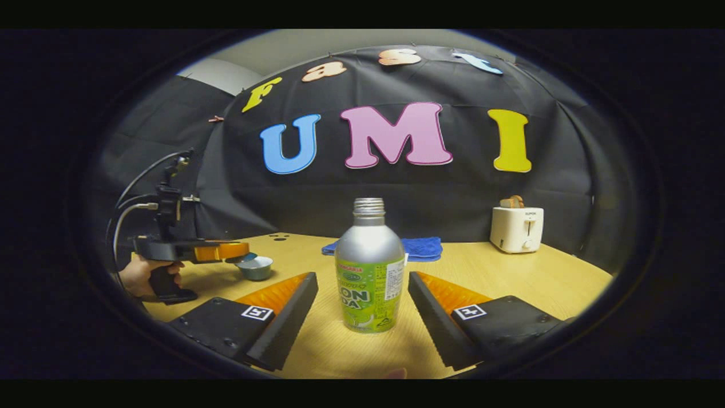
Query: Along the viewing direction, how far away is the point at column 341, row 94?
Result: 56.5 cm.
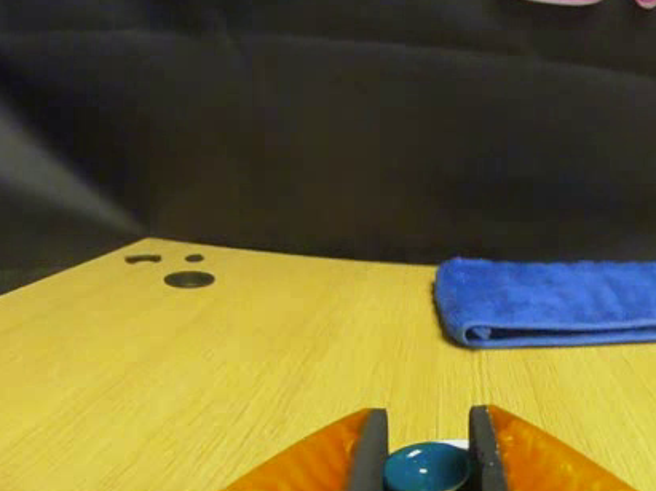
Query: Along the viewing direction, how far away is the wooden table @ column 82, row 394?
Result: 29.1 cm.
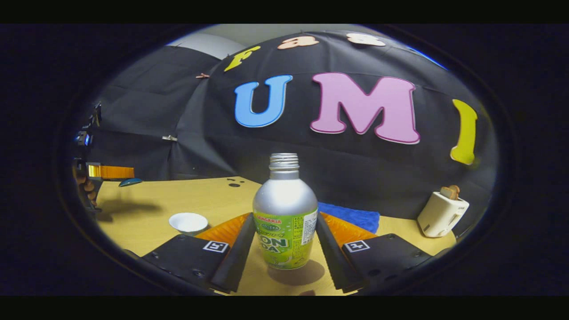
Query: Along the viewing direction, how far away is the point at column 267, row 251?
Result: 12.0 cm.
